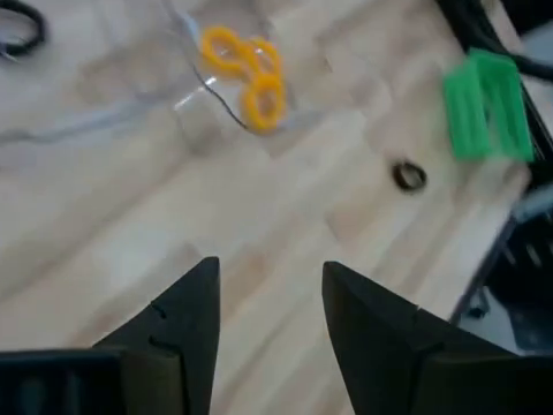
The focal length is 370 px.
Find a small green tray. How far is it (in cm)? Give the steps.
Position in the image: (497, 93)
Opposite edges: (478, 50), (493, 155)
Span in the image = √((493 - 478)² + (155 - 50)²) = 106 px
Physical span ≈ 16.2 cm
Distance = focal length · physical span / span in the image = 370 · 16.2 / 106 = 56.5 cm
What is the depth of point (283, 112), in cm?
41.7
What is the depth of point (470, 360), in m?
0.051
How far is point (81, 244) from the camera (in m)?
0.307
